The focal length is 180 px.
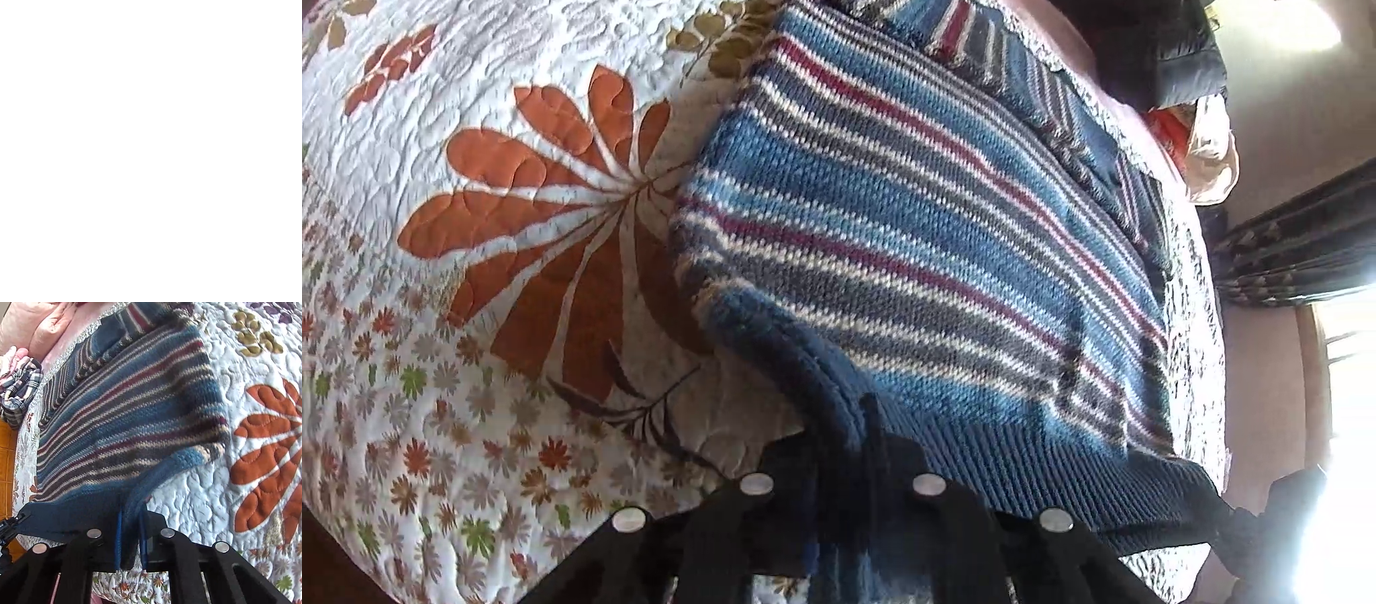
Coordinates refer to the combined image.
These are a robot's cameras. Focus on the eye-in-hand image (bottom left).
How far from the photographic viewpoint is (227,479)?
0.550 ft

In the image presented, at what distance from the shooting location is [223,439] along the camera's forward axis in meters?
0.17

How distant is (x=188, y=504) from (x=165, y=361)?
0.623ft

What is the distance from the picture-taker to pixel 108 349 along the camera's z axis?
1.071 ft

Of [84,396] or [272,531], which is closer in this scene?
[272,531]

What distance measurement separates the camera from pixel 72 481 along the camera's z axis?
1.048 ft

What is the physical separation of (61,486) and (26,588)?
0.34 m

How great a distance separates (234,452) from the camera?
0.17 metres

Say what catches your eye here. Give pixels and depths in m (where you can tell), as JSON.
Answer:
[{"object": "sweater", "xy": [129, 406], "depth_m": 0.259}, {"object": "quilt", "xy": [274, 372]}, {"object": "pink duvet", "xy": [37, 314], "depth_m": 0.520}]

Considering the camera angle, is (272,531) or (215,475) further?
(215,475)

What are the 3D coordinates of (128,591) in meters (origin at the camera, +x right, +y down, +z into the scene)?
(-0.023, 0.180, 0.177)

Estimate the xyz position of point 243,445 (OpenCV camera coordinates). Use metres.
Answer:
(0.093, -0.007, 0.161)

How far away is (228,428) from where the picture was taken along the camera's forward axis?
0.560ft

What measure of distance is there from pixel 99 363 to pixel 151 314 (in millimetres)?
153

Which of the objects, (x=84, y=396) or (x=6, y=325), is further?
(x=6, y=325)

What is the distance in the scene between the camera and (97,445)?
0.29 metres

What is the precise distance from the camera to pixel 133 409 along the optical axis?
0.25 metres

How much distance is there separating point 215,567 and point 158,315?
33.5cm
